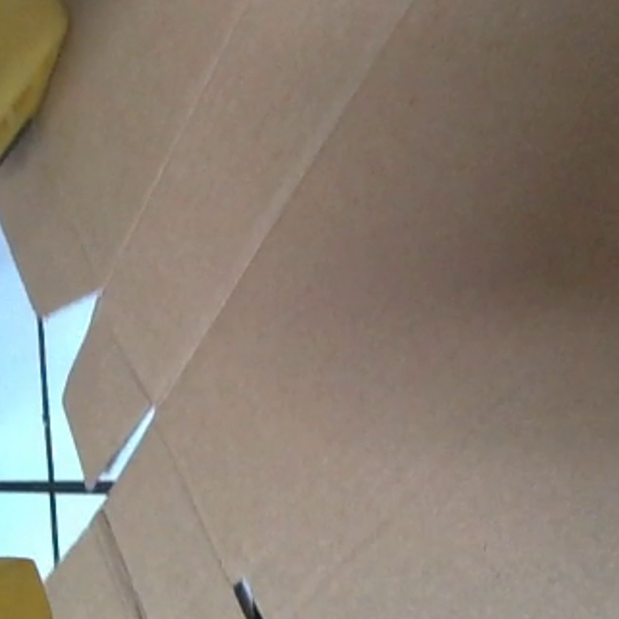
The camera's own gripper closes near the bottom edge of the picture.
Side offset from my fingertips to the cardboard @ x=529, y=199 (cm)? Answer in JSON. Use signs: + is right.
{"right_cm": 2.0}
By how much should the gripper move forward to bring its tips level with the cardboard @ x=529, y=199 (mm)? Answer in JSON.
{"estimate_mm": 50}
